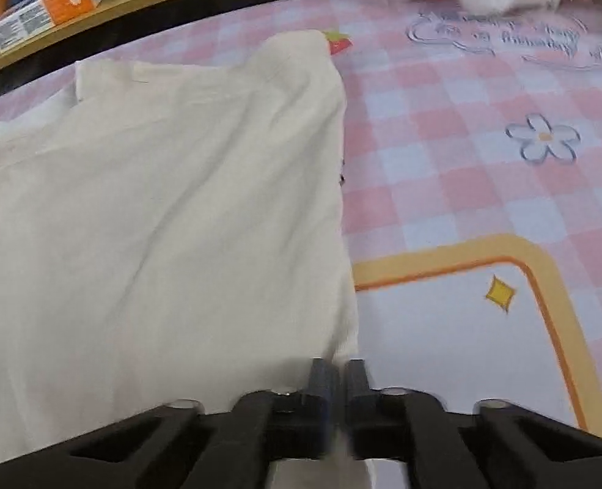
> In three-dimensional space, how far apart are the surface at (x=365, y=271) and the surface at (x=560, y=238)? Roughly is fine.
about 4 in
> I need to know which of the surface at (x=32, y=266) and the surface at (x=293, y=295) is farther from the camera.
the surface at (x=32, y=266)
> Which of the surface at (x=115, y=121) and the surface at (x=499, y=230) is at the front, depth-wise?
the surface at (x=499, y=230)
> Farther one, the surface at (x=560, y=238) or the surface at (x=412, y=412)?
the surface at (x=560, y=238)
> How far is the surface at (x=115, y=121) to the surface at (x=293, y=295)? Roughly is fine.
about 8 in
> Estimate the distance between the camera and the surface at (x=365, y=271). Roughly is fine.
about 8 in
